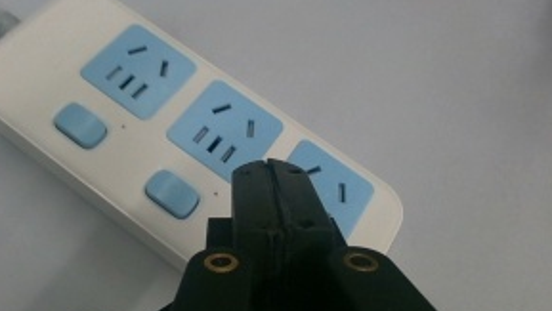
> Tell me the width of the blue switch near (x=169, y=191) in the real world. Answer in m.
0.012 metres
> How long is it, the blue switch near (x=169, y=191), in m?
0.018 metres
> how far is the blue switch near (x=169, y=191) from the power strip near (x=138, y=123) in real life
Answer in m.
0.029 metres
